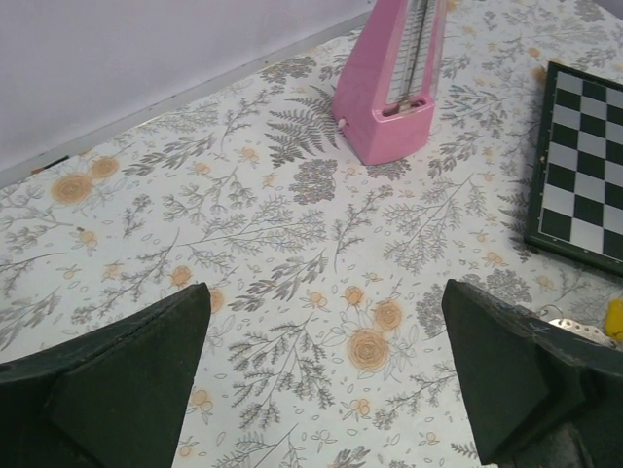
[request] How far apart are the fingertips and the yellow key? (in centimeters)
[reply] 42.5cm.
